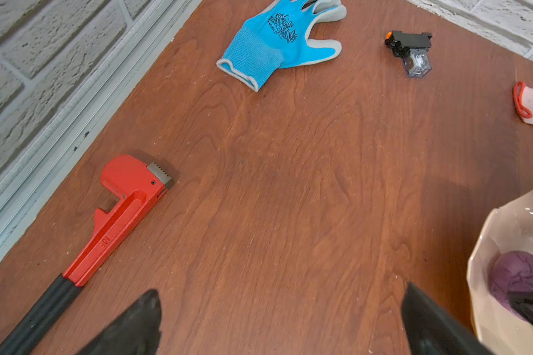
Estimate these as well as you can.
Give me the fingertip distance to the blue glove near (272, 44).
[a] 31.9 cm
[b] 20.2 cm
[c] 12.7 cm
a
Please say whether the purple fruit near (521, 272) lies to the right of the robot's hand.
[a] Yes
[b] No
a
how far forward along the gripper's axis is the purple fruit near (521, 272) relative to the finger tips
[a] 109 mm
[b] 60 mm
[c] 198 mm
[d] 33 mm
a
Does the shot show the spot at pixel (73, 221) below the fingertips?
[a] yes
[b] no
b
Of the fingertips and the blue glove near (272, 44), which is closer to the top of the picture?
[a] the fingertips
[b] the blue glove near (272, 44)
b
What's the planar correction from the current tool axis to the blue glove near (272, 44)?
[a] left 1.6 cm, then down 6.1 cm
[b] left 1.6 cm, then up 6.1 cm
b
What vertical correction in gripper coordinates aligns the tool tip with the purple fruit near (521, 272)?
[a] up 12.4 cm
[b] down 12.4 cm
b
